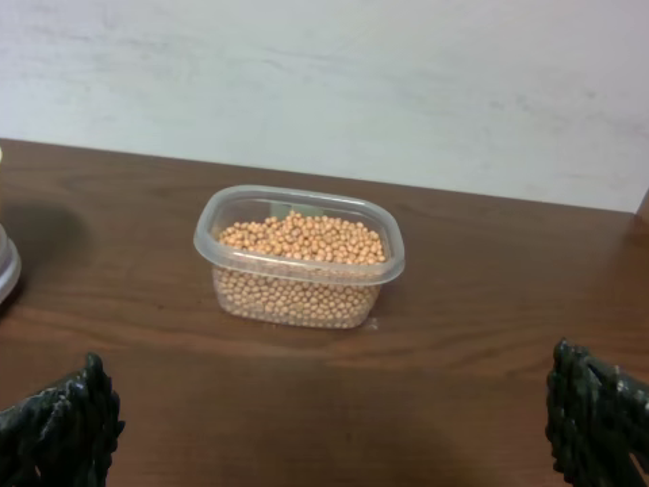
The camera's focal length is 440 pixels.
Query: distance camera the spot at pixel (70, 71)
Reply in plain English.
Result: The distance from the camera to the spot at pixel (70, 71) is 53.2 cm.
Query: The spot at pixel (29, 388) to the spot at pixel (354, 27), how far? Reply in plain English.
Result: The 3D distance between the spot at pixel (29, 388) and the spot at pixel (354, 27) comes to 48.7 cm.
Query: Who's farther from the camera here, the spot at pixel (354, 27) or the spot at pixel (29, 388)? Reply in plain English.
Result: Out of the spot at pixel (354, 27) and the spot at pixel (29, 388), the one further from the camera is the spot at pixel (354, 27).
Query: depth from camera for the spot at pixel (453, 275)
Reply in plain English.
Result: The camera sees the spot at pixel (453, 275) at a depth of 44.8 cm.
